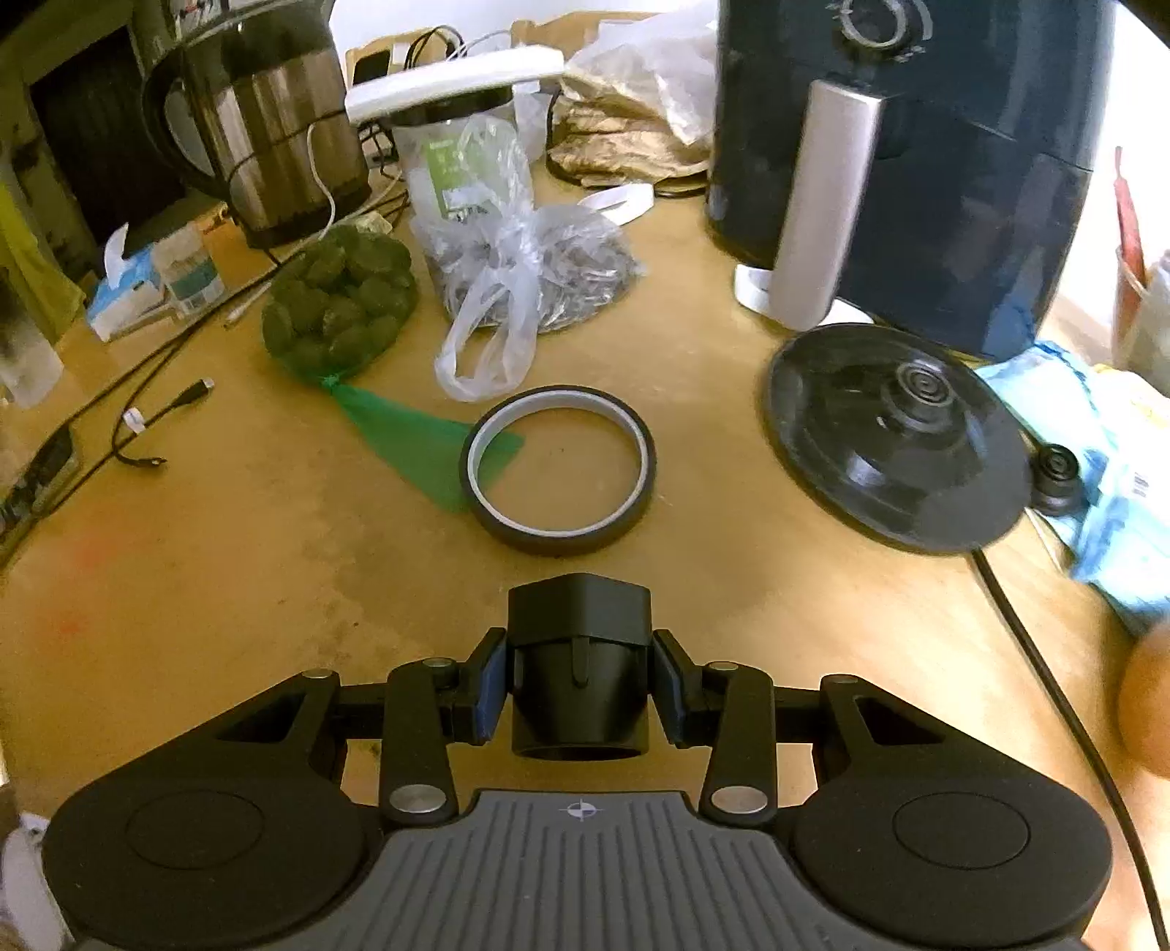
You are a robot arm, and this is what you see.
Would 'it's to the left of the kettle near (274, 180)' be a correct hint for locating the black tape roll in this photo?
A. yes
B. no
B
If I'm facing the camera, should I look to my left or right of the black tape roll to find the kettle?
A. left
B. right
B
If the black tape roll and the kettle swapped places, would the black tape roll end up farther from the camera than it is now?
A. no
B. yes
B
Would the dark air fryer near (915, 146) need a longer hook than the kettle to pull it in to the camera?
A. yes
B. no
B
